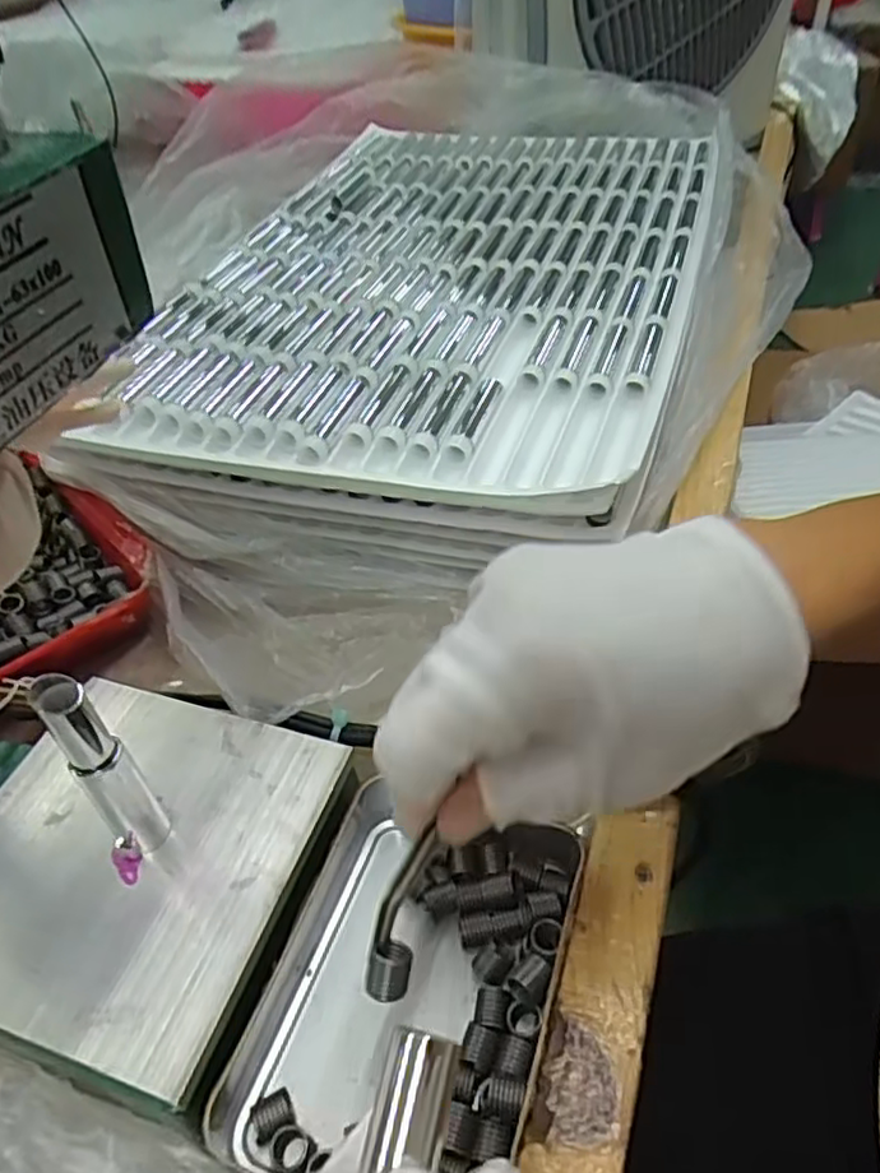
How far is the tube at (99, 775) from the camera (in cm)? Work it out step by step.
Endpoints: (45, 675), (156, 851)
Physical size ≈ 6.6 cm
Size in pixels = √((156 - 45)² + (851 - 675)²) = 208 px
Focal length ≈ 780 px
Distance = focal length × physical size / size in pixels = 780 × 6.6 / 208 = 24.8 cm
